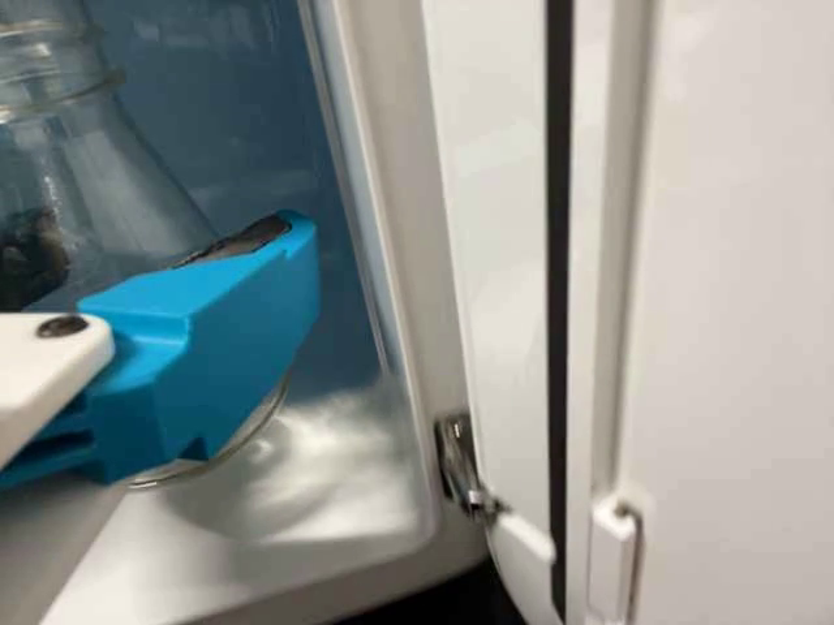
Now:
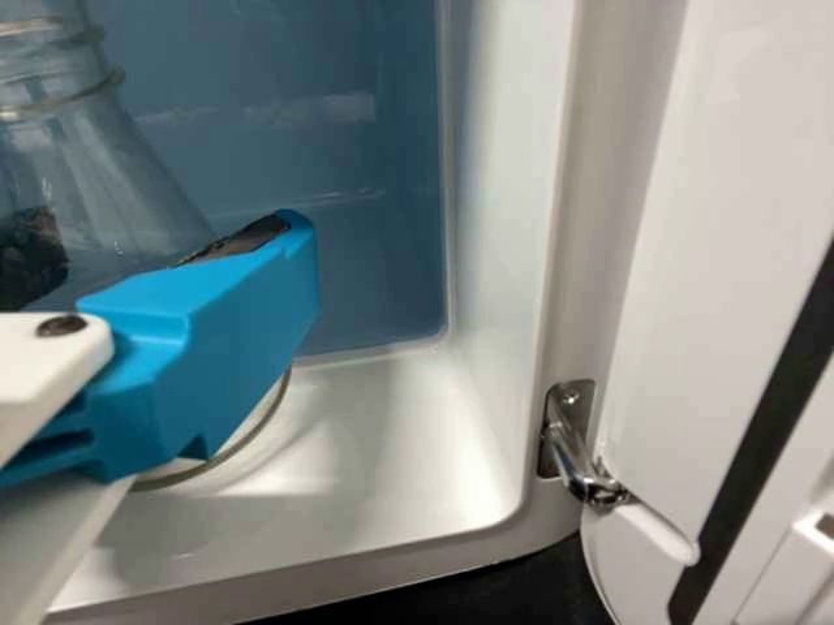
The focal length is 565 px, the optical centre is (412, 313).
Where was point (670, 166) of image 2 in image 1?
[460, 249]
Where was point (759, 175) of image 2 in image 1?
[502, 254]
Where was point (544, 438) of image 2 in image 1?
[442, 466]
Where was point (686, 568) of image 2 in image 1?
[552, 566]
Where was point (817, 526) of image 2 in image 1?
[614, 511]
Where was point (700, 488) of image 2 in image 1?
[539, 494]
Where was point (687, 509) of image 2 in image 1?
[538, 514]
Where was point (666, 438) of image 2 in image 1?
[511, 455]
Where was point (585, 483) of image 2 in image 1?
[471, 502]
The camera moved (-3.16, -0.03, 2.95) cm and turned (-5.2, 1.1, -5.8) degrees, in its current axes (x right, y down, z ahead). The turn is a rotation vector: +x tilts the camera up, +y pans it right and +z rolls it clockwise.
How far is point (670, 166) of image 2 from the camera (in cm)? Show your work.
Same point in image 1: (460, 249)
Lens distortion: small
Without the rotation = (460, 249) rotated by (5.2, -1.1, 5.8) degrees = (459, 201)
Parallax in x = 459 - 670 = -211 px
Pixels from centre = 459 - 412 = 47 px
Depth = (focal length × move right - pixels from centre × move ahead) / parallax = (565 × (-3.16) - 47 × 2.95) / (-211) = (-1785.4 - 138.65) / (-211) = -1924.05 / (-211) = 9.1 cm
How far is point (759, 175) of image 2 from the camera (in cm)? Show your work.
Same point in image 1: (502, 254)
Lens distortion: small
Without the rotation = (502, 254) rotated by (5.2, -1.1, 5.8) degrees = (500, 211)
Parallax in x = 500 - 759 = -259 px
Pixels from centre = 500 - 412 = 88 px
Depth = (focal length × move right - pixels from centre × move ahead) / parallax = (565 × (-3.16) - 88 × 2.95) / (-259) = (-1785.4 - 259.6) / (-259) = -2045 / (-259) = 7.9 cm
